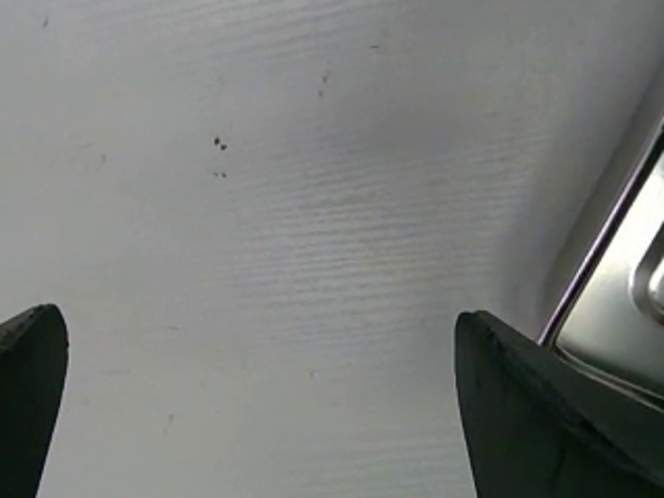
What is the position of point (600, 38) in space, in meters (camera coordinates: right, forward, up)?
(0.081, 0.251, 0.064)

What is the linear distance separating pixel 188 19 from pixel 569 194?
0.14 metres

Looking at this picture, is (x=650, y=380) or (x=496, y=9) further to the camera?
(x=650, y=380)

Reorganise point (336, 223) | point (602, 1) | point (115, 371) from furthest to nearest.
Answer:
point (115, 371) → point (336, 223) → point (602, 1)

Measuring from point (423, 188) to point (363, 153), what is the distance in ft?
0.07

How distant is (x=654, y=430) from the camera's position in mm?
91

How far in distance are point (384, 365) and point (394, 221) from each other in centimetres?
5.3

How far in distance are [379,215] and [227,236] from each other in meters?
0.05

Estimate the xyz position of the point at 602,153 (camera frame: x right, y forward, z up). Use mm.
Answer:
(85, 262, 30)

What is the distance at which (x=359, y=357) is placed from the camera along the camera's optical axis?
0.959 feet

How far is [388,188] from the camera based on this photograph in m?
0.27

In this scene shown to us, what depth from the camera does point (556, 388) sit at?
10.4cm

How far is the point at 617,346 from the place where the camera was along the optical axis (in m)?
0.28

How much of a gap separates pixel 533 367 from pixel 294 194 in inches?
6.73

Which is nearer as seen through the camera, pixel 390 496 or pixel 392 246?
pixel 392 246

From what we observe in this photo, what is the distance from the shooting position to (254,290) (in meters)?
0.29

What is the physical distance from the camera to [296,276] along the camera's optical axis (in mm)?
284

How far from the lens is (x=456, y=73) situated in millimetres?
258

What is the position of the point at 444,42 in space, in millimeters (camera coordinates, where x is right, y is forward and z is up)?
(35, 255, 64)

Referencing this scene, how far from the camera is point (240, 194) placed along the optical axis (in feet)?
0.91

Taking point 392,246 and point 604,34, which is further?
point 392,246

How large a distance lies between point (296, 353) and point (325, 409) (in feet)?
0.08

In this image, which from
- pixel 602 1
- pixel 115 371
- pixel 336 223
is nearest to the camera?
pixel 602 1
